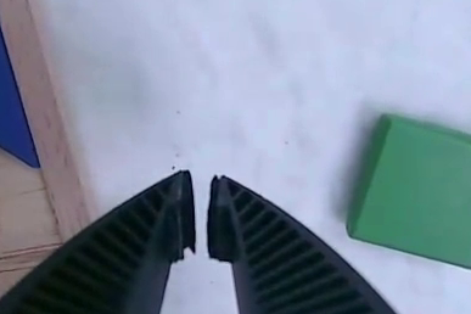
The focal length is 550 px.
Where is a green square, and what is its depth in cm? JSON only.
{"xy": [431, 189], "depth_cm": 14.7}
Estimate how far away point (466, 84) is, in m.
0.148
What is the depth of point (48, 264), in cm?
9.7
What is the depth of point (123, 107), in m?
0.155
